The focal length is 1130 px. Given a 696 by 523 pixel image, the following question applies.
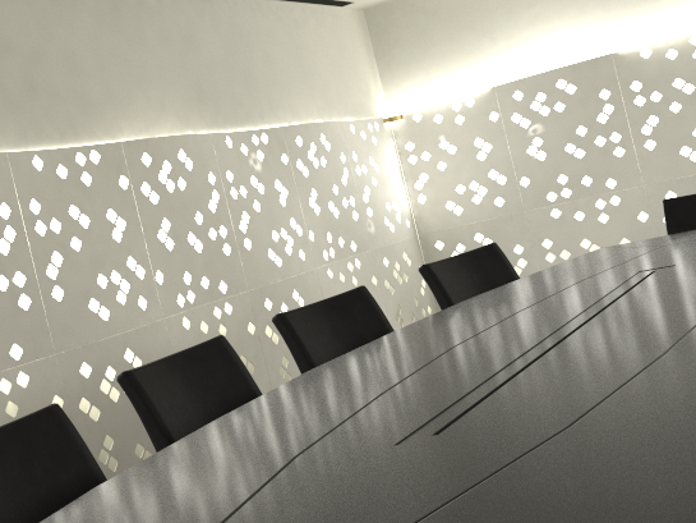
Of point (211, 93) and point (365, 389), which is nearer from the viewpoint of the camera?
point (365, 389)

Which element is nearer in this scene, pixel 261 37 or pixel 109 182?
pixel 109 182

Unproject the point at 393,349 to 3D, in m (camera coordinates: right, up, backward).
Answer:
(0.10, -0.20, -2.57)

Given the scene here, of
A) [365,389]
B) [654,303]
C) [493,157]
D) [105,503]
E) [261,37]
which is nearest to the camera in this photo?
[105,503]

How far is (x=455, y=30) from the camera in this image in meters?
6.02

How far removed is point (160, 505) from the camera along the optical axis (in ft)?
5.04

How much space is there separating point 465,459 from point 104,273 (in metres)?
2.53

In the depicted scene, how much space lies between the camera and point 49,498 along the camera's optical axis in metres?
2.01

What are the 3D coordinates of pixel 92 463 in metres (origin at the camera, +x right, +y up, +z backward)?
(-0.48, -0.38, -2.13)

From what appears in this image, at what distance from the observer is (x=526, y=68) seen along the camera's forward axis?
5892 millimetres

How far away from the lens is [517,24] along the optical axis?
5.88 m

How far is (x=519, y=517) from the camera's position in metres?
1.14

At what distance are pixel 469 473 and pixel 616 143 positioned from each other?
450 cm

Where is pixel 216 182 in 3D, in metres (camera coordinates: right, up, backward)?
(-0.52, 0.32, -4.48)

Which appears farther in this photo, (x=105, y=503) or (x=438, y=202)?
(x=438, y=202)

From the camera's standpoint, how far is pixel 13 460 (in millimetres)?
1992

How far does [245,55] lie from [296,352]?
7.58 ft

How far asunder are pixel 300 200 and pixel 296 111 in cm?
50

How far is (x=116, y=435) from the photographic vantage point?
3.67 m

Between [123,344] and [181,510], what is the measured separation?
2.34m

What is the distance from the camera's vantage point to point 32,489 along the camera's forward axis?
199 cm

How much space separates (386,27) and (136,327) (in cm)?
294

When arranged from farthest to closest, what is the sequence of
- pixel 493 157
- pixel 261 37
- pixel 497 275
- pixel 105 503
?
1. pixel 493 157
2. pixel 261 37
3. pixel 497 275
4. pixel 105 503
